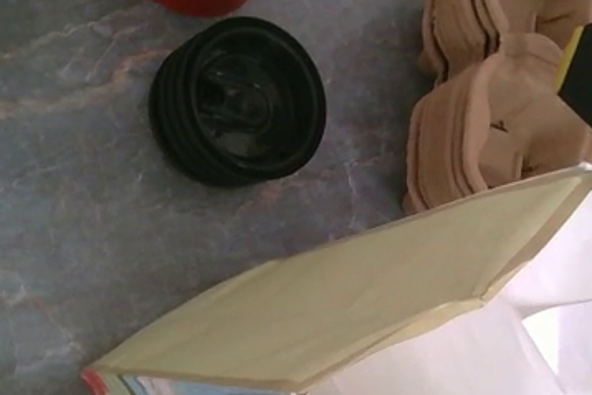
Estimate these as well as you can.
**Question:** Locate the black plastic lid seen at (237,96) first; is the paper bag seen at (516,324) on its left or right side in the image? Answer in JSON.
**Answer:** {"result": "right"}

**Question:** Would the robot find the black plastic lid too wide for its fingers, which open to 5 cm? Answer in JSON.
**Answer:** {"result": true}

**Question:** To reach where the paper bag seen at (516,324) sits, must the black plastic lid move closer to the camera or farther from the camera? Answer in JSON.
**Answer:** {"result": "closer"}

